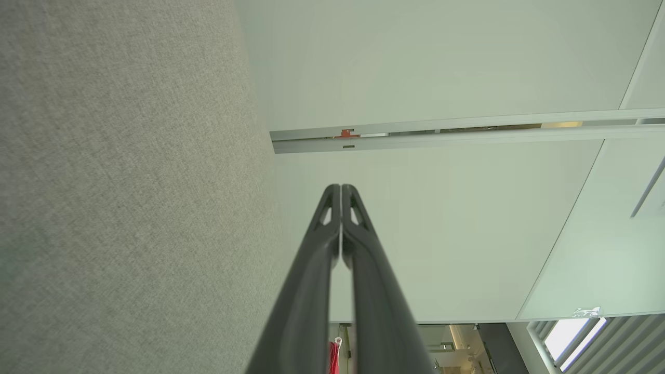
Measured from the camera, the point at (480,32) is 56.5 centimetres away.
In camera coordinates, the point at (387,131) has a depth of 72.1 centimetres.
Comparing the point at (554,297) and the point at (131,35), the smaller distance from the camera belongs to the point at (131,35).
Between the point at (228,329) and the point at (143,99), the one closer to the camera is the point at (143,99).
